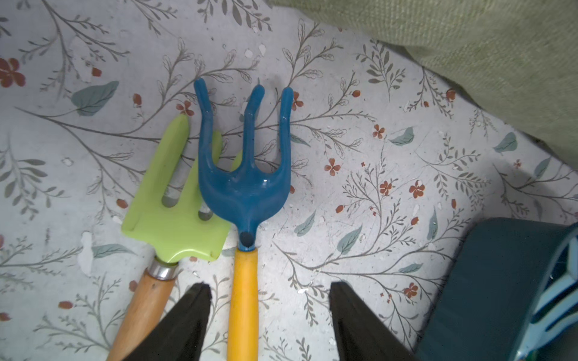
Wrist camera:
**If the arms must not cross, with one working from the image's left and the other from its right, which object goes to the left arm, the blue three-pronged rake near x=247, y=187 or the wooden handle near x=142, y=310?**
the wooden handle

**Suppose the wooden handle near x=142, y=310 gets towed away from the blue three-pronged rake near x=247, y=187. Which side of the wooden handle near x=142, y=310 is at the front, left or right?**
left

